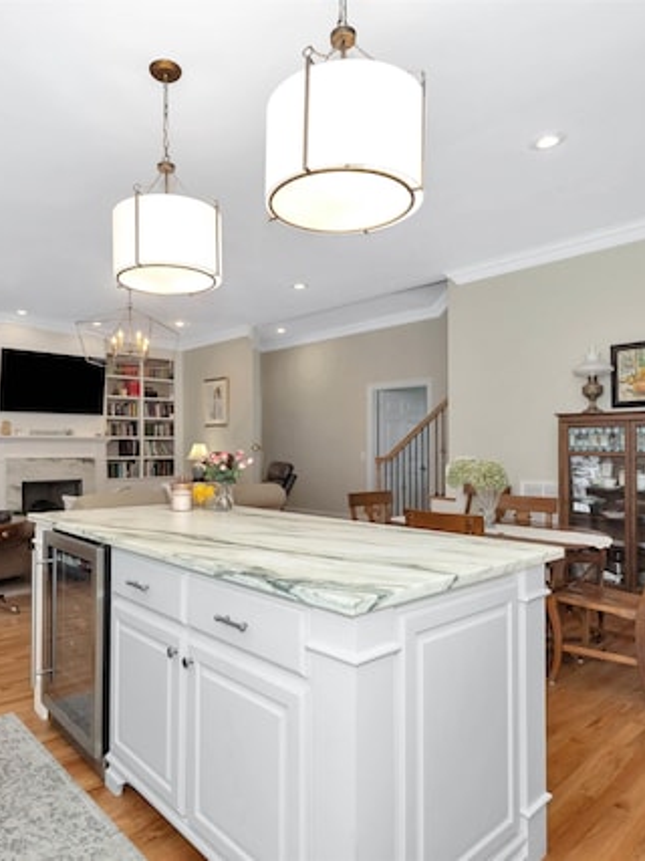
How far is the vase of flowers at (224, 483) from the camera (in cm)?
289.8
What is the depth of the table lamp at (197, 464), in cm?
292.0
